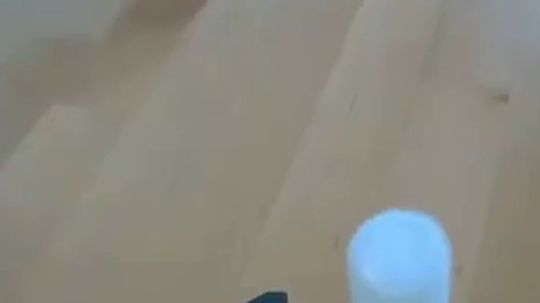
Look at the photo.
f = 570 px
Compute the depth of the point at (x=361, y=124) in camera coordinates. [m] 0.282 m
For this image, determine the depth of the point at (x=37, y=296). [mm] 258 mm
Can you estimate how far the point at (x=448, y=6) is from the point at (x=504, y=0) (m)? 0.033 m
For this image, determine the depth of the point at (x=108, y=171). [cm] 29.5 cm
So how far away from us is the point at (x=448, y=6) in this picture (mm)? 326 mm
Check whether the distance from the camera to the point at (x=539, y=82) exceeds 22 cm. yes
